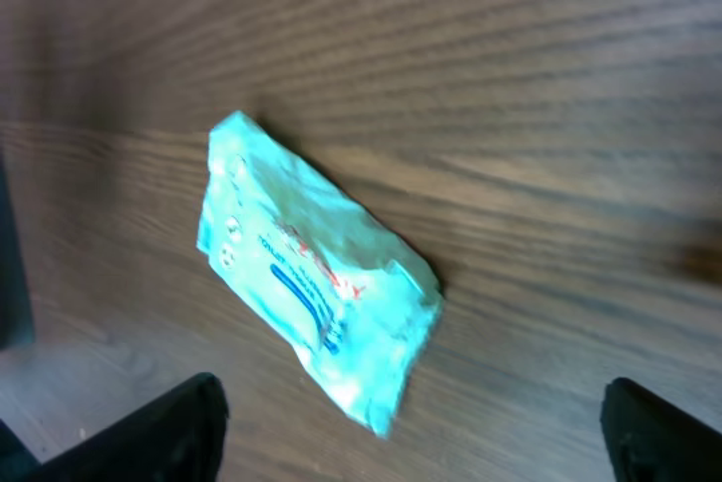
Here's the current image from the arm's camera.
<question>What's the grasp width for the teal wipes pack, in mm? A rough figure will do.</question>
<answer>61</answer>
<question>Whats the length of the teal wipes pack
(Unit: mm) A rough figure will do.</question>
<answer>113</answer>
